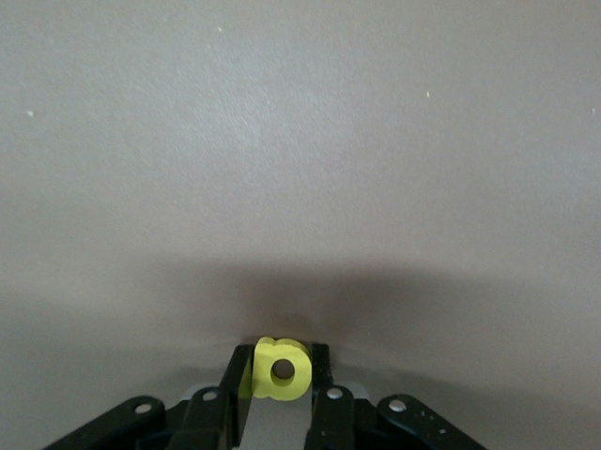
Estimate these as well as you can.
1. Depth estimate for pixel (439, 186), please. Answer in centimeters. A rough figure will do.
15
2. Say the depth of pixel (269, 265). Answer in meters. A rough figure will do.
0.16
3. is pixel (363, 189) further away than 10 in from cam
No
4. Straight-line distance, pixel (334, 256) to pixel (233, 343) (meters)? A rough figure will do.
0.06
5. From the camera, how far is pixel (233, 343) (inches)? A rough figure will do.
6
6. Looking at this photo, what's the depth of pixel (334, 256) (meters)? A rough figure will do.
0.16
